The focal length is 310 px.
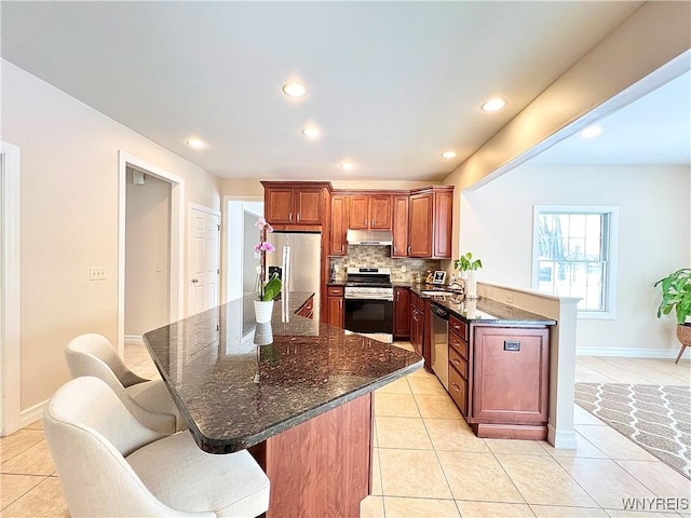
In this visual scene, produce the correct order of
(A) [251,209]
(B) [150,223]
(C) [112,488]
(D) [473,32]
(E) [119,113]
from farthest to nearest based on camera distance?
1. (A) [251,209]
2. (B) [150,223]
3. (E) [119,113]
4. (D) [473,32]
5. (C) [112,488]

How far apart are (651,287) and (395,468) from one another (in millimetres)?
4517

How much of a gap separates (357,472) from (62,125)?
325cm

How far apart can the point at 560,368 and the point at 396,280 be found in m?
3.05

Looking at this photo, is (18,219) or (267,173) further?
(267,173)

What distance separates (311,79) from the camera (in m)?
2.19

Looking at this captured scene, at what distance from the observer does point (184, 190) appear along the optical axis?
4191mm

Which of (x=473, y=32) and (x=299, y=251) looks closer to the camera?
(x=473, y=32)

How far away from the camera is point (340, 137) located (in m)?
3.28

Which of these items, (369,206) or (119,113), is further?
(369,206)

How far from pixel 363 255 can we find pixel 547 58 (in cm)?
357

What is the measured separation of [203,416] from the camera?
0.79 meters

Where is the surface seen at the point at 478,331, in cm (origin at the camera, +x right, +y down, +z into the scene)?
(98, 53, 227)

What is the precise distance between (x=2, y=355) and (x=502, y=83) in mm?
3919

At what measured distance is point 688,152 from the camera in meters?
3.67

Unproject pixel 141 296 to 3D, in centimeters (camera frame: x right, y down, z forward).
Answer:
(-281, 51, 428)

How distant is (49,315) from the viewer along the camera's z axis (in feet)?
7.79

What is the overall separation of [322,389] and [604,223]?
5.08 m

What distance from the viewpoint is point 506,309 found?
2.72 m

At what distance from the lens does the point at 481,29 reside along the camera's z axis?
5.49 ft

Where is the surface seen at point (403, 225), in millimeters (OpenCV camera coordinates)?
(894, -526, 4801)

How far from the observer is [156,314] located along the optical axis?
14.0ft

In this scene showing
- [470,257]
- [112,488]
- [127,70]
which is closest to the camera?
[112,488]
